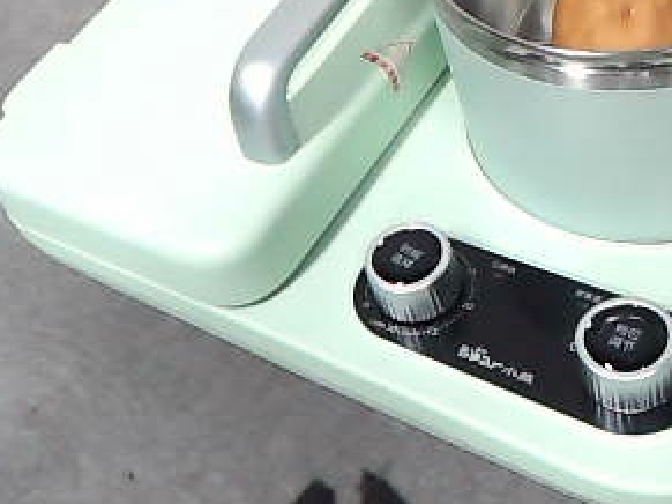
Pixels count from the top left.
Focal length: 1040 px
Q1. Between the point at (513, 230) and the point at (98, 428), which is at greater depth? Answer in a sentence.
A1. The point at (98, 428) lies farther out.

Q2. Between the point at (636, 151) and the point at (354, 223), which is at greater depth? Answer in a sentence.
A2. The point at (354, 223) lies farther out.

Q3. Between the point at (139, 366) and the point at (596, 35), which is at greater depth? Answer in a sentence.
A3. The point at (139, 366) lies farther out.

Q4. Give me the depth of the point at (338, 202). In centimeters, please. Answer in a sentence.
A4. The point at (338, 202) sits about 42.2cm away.

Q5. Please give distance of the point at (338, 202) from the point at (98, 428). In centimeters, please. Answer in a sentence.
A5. The distance is about 15.2cm.

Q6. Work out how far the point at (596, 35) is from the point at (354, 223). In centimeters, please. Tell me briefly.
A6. Around 12.3cm, point to point.

